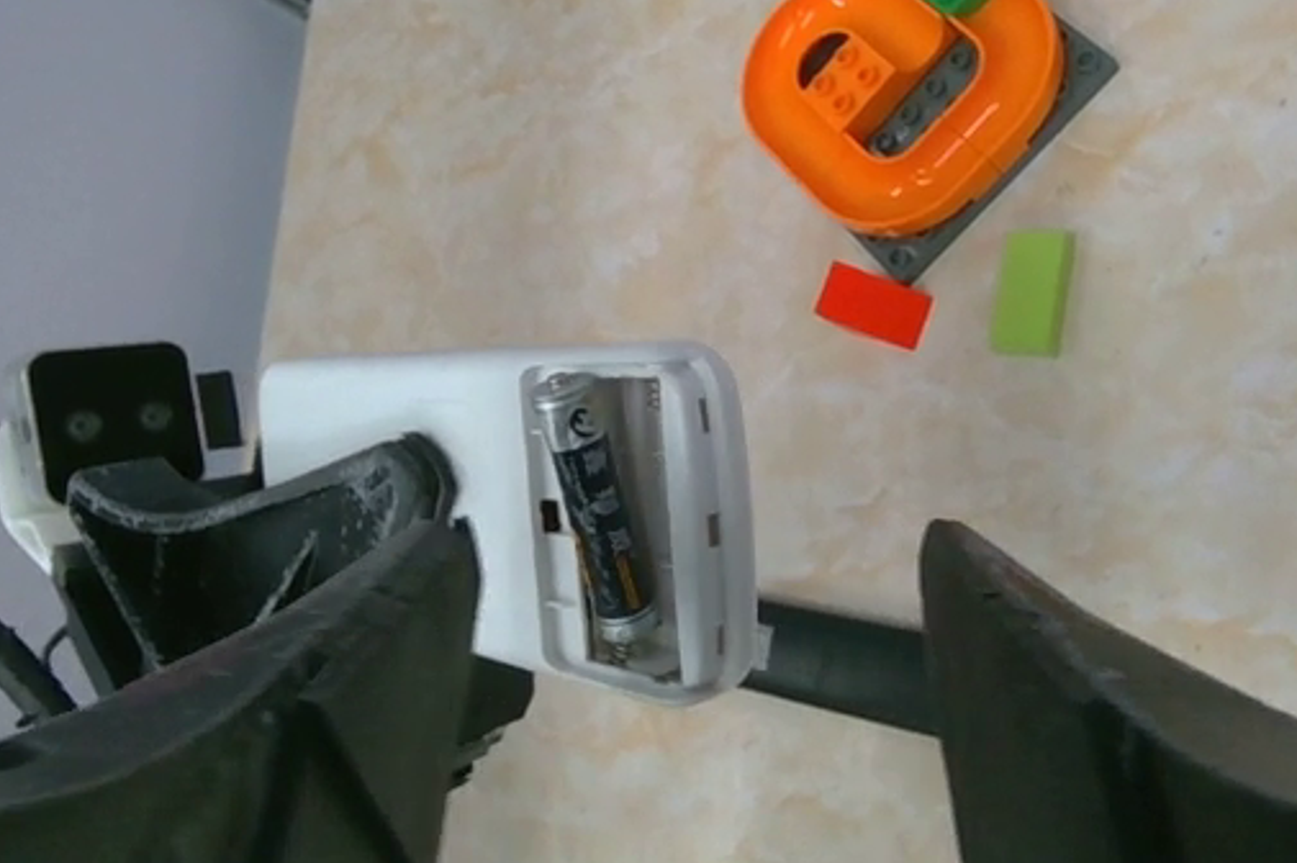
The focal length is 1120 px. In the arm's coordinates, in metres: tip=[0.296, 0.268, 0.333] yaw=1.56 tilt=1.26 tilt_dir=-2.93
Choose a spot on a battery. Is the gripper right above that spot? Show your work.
Battery: pixel (563, 396)
Where the gripper would land: (731, 554)
Offset right in the image ~ -0.022 m
Offset up in the image ~ 0.025 m
Image right, in the arm's axes = (cos(yaw), sin(yaw)) = (cos(1.56), sin(1.56)) = (0.011, 1.000)
Image up, in the arm's axes = (-sin(yaw), cos(yaw)) = (-1.000, 0.011)
Move = offset right * image right + offset up * image up = -0.022 * (0.011, 1.000) + 0.025 * (-1.000, 0.011) = (-0.025, -0.022) m
Goal = tip + move = (0.296, 0.268) + (-0.025, -0.022) = (0.271, 0.246) m
Distance to move = sqrt((-0.025)**2 + (-0.022)**2) = 0.033 m
Lined up (within 0.02 m)? 0.033 >= 0.02, so no
